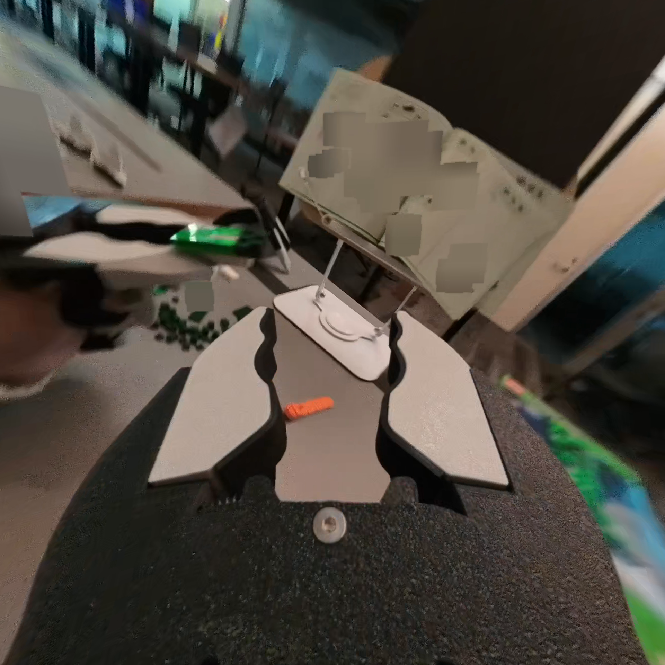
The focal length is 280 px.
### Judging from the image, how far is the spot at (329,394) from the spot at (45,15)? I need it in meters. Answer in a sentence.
A string stretched from the spot at (329,394) to the spot at (45,15) would measure 5.655 meters.

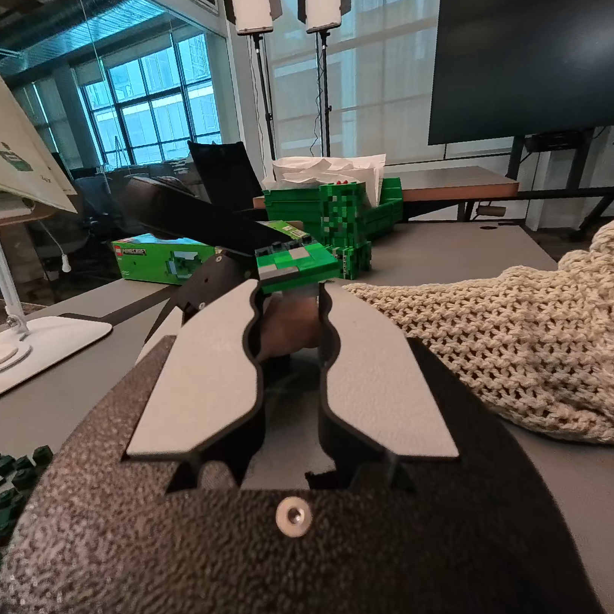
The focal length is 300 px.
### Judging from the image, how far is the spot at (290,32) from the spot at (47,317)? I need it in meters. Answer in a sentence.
A string stretched from the spot at (290,32) to the spot at (47,317) would measure 4.755 meters.

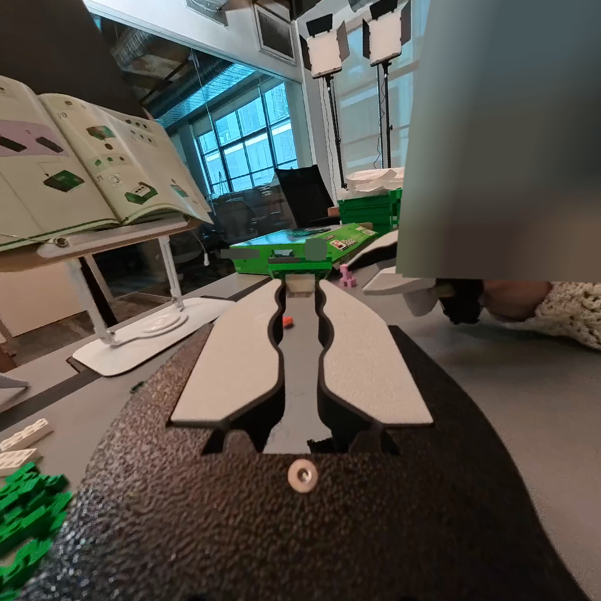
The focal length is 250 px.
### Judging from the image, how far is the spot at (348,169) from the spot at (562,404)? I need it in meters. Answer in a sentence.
A string stretched from the spot at (348,169) to the spot at (562,404) would measure 4.804 meters.

